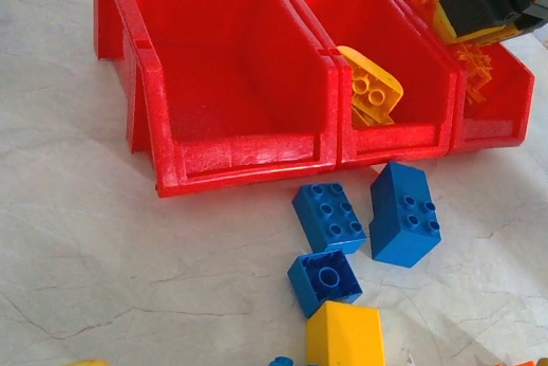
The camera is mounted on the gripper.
> width of the loose lego @ [405, 214], in inches? Tell me briefly.
Something like 1.7 inches.
> How long does the loose lego @ [405, 214] measure from end to end, in inches? Tell me briefly.
I'd guess 3.0 inches.
